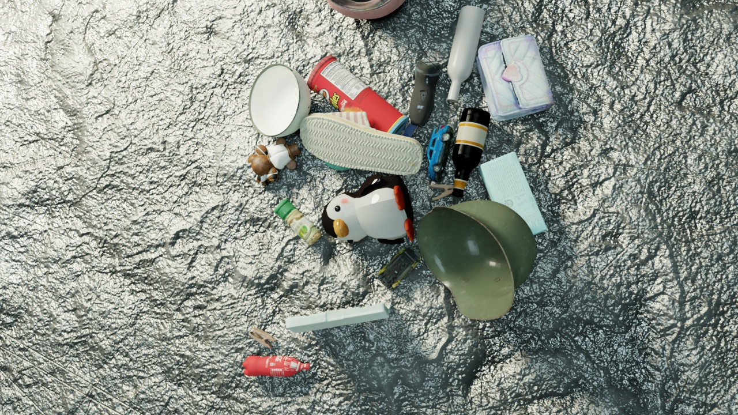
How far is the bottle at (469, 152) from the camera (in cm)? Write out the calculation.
Edge pixels: (477, 108), (458, 197)
Actual size: about 18.7 cm
Apparent size = sqrt((477 - 458)^2 + (197 - 108)^2) = 91 px
Focal length: about 530 px
Depth = focal length * actual size / apparent size = 530 * 18.7 / 91 = 108.9 cm
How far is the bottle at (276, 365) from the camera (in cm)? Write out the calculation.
Edge pixels: (242, 365), (309, 367)
Actual size: about 14.3 cm
Apparent size = sqrt((309 - 242)^2 + (367 - 365)^2) = 67 px
Depth = focal length * actual size / apparent size = 530 * 14.3 / 67 = 113.1 cm
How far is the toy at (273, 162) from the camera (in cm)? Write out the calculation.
Edge pixels: (252, 169), (299, 148)
Actual size: about 11.2 cm
Apparent size = sqrt((299 - 252)^2 + (169 - 148)^2) = 51 px
Depth = focal length * actual size / apparent size = 530 * 11.2 / 51 = 116.4 cm
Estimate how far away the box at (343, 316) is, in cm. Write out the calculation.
Edge pixels: (285, 326), (388, 310)
Actual size: about 20.9 cm
Apparent size = sqrt((388 - 285)^2 + (326 - 310)^2) = 104 px
Depth = focal length * actual size / apparent size = 530 * 20.9 / 104 = 106.5 cm
